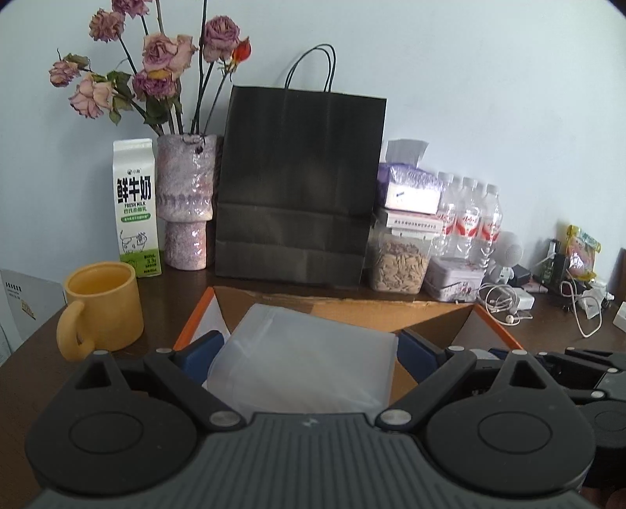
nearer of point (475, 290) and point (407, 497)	Point (407, 497).
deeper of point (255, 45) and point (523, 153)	Point (523, 153).
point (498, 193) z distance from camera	52.8 cm.
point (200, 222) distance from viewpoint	48.4 cm.
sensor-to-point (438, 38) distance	43.6 cm.
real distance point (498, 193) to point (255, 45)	58.8 cm.
